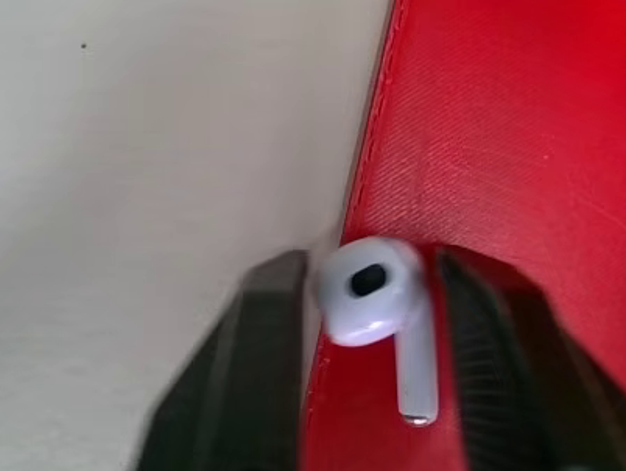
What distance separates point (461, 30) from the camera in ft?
0.369

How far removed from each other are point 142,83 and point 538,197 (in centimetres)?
7.6

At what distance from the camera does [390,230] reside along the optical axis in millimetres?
112

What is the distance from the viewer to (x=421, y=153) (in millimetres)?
112

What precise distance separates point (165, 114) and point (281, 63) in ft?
0.075

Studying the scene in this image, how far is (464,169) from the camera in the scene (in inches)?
4.44

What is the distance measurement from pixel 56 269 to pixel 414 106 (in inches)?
2.76

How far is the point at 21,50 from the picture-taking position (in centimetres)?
10.9

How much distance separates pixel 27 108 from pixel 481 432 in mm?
91

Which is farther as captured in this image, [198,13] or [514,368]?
[198,13]

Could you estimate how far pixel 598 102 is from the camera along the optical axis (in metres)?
0.114

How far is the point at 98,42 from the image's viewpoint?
110mm

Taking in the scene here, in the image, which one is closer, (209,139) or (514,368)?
(514,368)

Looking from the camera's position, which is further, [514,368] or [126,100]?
[126,100]

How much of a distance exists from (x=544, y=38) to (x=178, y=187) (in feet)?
0.242

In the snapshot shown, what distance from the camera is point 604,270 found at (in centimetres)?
11.7

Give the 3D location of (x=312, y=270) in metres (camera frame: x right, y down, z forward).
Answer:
(0.000, 0.006, 0.112)

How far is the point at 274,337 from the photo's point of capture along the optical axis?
7.4cm

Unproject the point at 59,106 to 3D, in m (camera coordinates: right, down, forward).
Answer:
(-0.045, -0.023, 0.110)

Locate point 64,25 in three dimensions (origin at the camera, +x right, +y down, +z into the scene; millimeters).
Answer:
(-44, -38, 110)

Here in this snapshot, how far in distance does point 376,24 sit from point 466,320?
59mm
